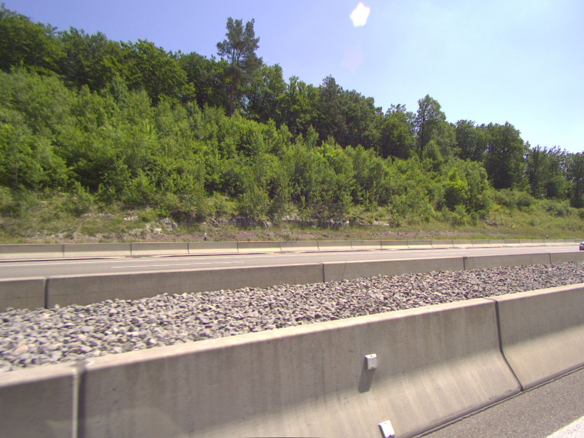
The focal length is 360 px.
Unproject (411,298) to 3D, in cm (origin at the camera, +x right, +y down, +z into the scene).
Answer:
(145, 93, 439)

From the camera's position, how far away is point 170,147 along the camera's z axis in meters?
34.2

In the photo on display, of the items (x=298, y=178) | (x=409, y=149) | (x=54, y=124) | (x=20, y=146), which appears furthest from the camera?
(x=409, y=149)

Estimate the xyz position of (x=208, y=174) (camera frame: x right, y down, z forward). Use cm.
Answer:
(-815, -420, 3516)

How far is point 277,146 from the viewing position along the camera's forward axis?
44.8 meters

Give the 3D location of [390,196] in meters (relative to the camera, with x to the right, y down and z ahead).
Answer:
(12.75, -2.83, 46.68)

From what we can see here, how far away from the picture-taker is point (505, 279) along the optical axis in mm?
5975

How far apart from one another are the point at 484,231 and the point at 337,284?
2062 inches

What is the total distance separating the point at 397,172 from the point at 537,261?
48.4 meters

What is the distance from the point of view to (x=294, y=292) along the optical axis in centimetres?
454

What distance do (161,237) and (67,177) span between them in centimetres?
1087

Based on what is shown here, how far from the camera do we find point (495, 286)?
209 inches

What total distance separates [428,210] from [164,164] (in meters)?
34.1

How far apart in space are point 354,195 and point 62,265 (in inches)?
1385

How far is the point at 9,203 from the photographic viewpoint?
24.2m

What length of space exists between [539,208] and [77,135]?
8061cm

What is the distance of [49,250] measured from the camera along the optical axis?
19.7 meters

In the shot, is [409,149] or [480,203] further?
[409,149]

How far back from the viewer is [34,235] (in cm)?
2295

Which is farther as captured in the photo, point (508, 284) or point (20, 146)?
point (20, 146)

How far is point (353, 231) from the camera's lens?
122 ft

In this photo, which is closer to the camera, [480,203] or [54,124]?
[54,124]

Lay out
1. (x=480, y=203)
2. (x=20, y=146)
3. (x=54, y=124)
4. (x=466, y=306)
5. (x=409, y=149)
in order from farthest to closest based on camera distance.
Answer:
(x=409, y=149) → (x=480, y=203) → (x=54, y=124) → (x=20, y=146) → (x=466, y=306)
